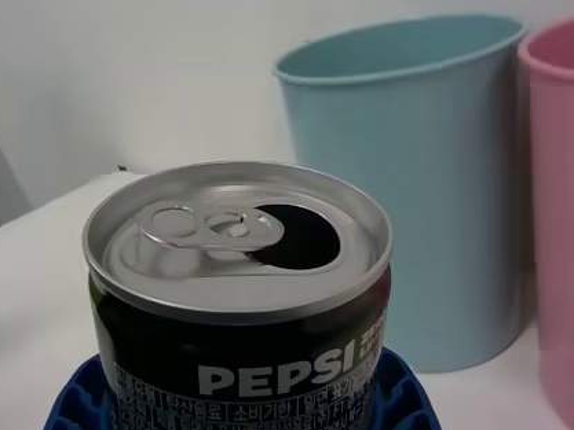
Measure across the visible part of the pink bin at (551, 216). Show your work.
Actual size: about 22.6 cm
Opposite edges: (547, 28), (547, 397)
Size in the image = 397 - 28 = 369 px
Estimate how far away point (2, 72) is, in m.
1.172
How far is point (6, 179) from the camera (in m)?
1.507
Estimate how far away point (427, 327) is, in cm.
36.5
